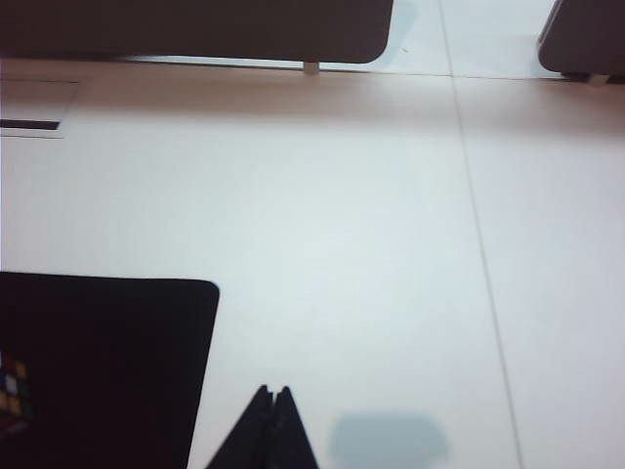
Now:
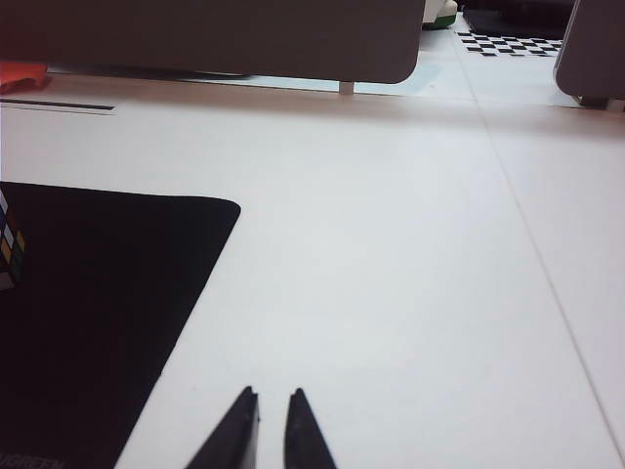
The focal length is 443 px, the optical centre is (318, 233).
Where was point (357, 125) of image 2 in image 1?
[327, 132]
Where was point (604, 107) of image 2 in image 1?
[587, 81]
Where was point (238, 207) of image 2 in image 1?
[216, 288]
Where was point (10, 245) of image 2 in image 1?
[14, 393]
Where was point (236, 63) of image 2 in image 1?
[186, 47]
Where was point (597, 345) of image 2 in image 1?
[532, 438]
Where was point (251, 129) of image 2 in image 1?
[215, 150]
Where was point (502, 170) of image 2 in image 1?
[471, 200]
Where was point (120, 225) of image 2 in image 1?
[106, 325]
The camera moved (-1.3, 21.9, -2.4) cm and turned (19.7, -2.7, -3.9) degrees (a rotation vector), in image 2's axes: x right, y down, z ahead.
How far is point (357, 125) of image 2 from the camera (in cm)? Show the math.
Match in image 1: (327, 132)
Lens distortion: small
With the camera's turn undone = (327, 132) rotated by (-19.7, 2.7, 3.9) degrees = (349, 288)
Shift in y = 288 - 125 = 163 px
Pixels from centre = 288 - 233 = 55 px
Depth = (focal length · move down - pixels from centre · move ahead) / shift = (443 · 21.9 - 55 · (-2.4)) / 163 = (9701.7 - (-132)) / 163 = 9833.7 / 163 = 60.3 cm
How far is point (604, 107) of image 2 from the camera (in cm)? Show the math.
Match in image 1: (587, 81)
Lens distortion: small
With the camera's turn undone = (587, 81) rotated by (-19.7, 2.7, 3.9) degrees = (607, 255)
Shift in y = 255 - 107 = 148 px
Pixels from centre = 255 - 233 = 22 px
Depth = (focal length · move down - pixels from centre · move ahead) / shift = (443 · 21.9 - 22 · (-2.4)) / 148 = (9701.7 - (-52.8)) / 148 = 9754.5 / 148 = 65.9 cm
